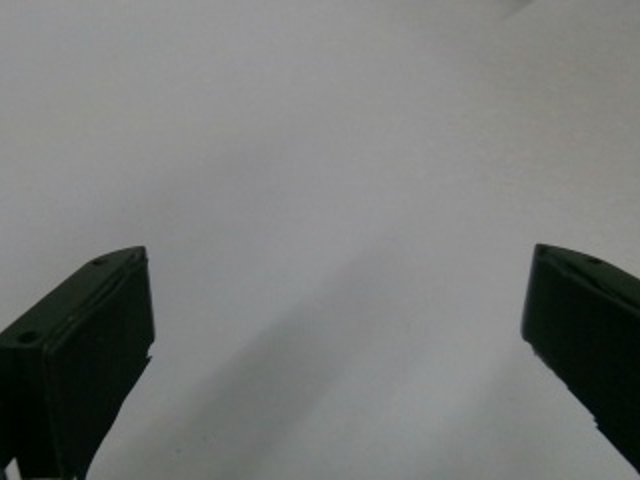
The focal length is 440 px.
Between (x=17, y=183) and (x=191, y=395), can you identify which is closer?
(x=191, y=395)

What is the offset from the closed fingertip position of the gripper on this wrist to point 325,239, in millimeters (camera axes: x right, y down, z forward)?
(0, -8, 59)

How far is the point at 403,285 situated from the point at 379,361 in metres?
0.031

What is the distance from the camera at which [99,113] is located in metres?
0.199

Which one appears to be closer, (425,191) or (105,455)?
(105,455)

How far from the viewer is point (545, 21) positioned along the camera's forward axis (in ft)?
0.867

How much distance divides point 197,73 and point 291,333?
0.477 feet

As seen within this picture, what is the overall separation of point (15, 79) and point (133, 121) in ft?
0.232

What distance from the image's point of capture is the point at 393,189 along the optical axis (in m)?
0.188

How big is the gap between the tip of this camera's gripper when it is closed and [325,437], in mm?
58

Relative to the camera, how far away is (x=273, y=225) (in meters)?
0.174

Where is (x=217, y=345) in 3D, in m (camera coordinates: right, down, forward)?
(-0.036, 0.036, 0.147)

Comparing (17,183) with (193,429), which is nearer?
(193,429)

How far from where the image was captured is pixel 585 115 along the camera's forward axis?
223mm

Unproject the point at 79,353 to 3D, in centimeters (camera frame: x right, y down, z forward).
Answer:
(-3.8, 1.8, 6.6)

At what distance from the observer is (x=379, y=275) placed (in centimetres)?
16.7

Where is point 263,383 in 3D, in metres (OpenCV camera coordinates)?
(-0.019, 0.047, 0.142)

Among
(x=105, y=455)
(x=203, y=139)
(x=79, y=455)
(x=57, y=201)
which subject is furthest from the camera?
(x=203, y=139)

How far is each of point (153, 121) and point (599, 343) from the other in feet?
0.621

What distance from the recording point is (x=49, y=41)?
0.733ft

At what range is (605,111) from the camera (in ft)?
0.739

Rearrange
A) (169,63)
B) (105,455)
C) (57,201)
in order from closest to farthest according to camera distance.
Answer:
(105,455), (57,201), (169,63)

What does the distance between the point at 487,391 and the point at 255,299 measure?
0.277 feet

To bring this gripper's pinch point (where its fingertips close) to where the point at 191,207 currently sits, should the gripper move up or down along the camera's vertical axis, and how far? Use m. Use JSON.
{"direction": "up", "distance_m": 0.021}

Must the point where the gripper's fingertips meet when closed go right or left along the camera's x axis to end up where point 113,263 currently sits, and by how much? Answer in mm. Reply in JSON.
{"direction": "left", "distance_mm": 43}

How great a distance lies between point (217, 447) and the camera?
131 millimetres

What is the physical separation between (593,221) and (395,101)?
0.336 ft
